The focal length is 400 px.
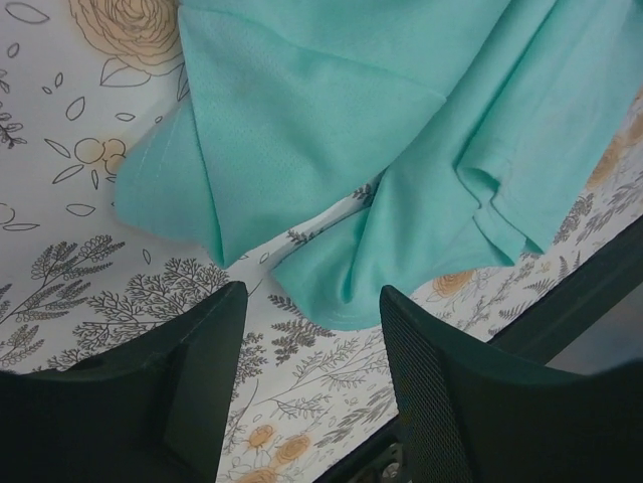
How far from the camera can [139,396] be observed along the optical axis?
62 mm

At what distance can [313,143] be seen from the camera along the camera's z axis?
13.7 centimetres

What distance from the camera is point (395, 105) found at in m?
0.141

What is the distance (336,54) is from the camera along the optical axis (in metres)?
0.133

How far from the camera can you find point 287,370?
0.797ft

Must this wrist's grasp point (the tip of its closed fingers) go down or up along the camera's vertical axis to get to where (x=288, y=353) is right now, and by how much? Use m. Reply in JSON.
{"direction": "down", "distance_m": 0.047}

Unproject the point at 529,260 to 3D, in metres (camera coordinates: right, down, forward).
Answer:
(0.175, 0.012, 0.316)

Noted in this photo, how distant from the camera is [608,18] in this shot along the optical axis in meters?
0.193

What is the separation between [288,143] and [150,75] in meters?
0.053

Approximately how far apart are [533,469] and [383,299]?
8.9 cm

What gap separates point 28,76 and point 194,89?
0.049m

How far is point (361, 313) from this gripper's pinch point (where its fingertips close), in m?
0.054

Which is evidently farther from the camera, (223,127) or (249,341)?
(249,341)

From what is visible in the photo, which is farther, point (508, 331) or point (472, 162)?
point (508, 331)

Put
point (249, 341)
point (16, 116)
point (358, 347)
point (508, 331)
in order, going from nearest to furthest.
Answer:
point (16, 116), point (249, 341), point (358, 347), point (508, 331)

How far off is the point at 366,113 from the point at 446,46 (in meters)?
0.041

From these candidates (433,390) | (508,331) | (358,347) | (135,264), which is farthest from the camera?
(508,331)

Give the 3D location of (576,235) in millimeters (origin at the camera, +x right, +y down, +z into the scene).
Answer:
(225, -8, 334)

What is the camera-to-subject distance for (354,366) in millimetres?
274

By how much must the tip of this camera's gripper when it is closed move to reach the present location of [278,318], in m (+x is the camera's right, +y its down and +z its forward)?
(-0.018, 0.022, 0.068)

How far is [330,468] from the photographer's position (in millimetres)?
329

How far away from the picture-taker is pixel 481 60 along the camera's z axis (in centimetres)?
17.4

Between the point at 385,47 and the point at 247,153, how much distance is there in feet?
0.198

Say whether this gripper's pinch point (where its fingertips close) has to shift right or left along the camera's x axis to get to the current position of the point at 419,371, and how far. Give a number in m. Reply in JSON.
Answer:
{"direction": "right", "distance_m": 0.026}

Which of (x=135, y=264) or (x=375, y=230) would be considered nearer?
(x=135, y=264)

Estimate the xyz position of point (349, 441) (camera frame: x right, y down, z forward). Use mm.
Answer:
(29, 161, 322)

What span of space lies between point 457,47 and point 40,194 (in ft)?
0.524
